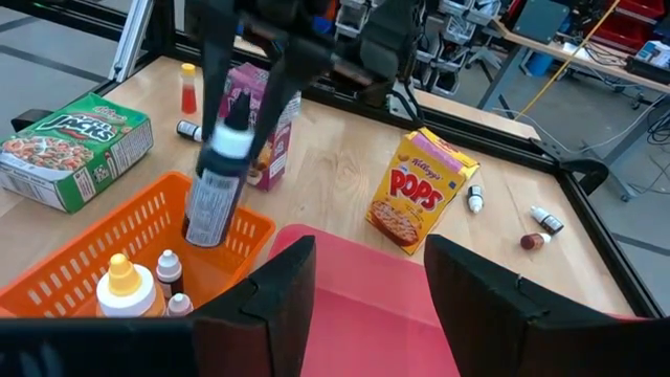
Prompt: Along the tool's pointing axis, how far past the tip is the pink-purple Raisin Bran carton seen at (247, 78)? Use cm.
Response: About 25.3 cm.

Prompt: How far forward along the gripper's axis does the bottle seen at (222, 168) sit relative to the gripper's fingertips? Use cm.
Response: Roughly 11.2 cm ahead of the tips.

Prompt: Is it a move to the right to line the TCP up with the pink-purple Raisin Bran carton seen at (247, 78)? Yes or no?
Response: no

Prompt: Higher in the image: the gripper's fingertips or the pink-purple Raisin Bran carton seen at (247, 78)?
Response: The pink-purple Raisin Bran carton seen at (247, 78) is higher in the image.

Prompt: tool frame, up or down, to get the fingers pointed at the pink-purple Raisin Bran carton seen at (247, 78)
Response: You'd move up.

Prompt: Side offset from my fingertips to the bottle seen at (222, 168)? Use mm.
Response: Something like 84 mm to the left.

